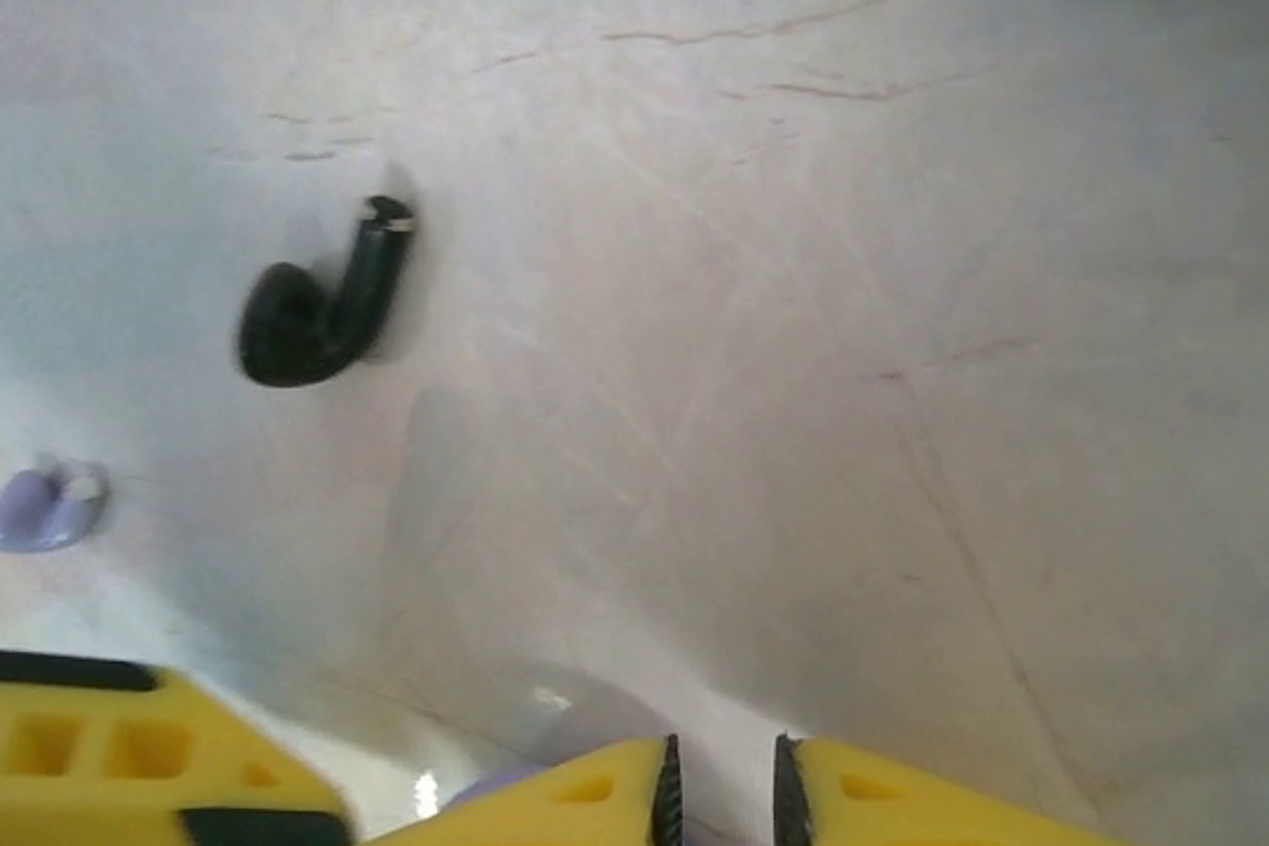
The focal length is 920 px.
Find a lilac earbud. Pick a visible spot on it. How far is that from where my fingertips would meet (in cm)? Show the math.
Where the fingertips would meet: at (725, 786), depth ~ 9.3 cm
Lilac earbud: at (45, 512), depth ~ 18.3 cm
Forward = object depth - fingertip depth = 18.3 - 9.3 = 9.0 cm
Right of the fingertips ~ -13.5 cm
Down from the fingertips ~ -2.0 cm
Straight-line distance = sqrt(forward**2 + right**2 + down**2) = sqrt(9.0**2 + (-13.5)**2 + (-2.0)**2) = 16.3 cm
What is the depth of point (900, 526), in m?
0.085
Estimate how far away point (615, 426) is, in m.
0.100
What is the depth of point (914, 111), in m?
0.074
